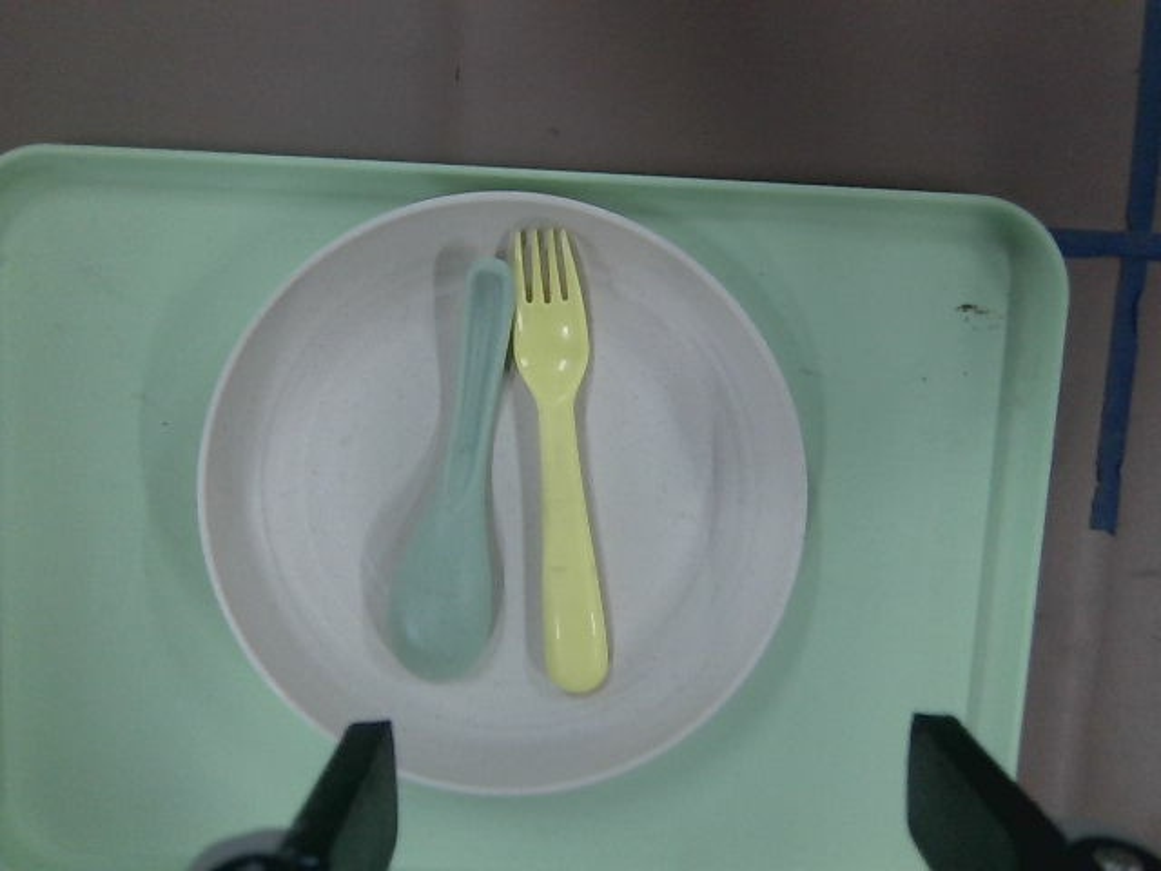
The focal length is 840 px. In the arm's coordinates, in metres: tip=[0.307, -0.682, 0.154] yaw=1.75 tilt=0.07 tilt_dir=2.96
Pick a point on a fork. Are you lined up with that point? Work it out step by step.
Fork: at (550, 336)
Going straight down, the gripper lands at: (612, 582)
Gap right in the picture ≈ -0.020 m
Gap up in the picture ≈ 0.088 m
Picture right, in the arm's axes = (cos(yaw), sin(yaw)) = (cos(1.75), sin(1.75)) = (-0.178, 0.984)
Picture up, in the arm's axes = (-sin(yaw), cos(yaw)) = (-0.984, -0.178)
Move = gap right · picture right + gap up · picture up = -0.020 · (-0.178, 0.984) + 0.088 · (-0.984, -0.178) = (-0.083, -0.035) m
Target = tip + move = (0.307, -0.682) + (-0.083, -0.035) = (0.224, -0.717) m
Distance to move = √((-0.083)² + (-0.035)²) = 0.090 m
Lined up (within 0.02 m)? 0.090 ≥ 0.02, so no
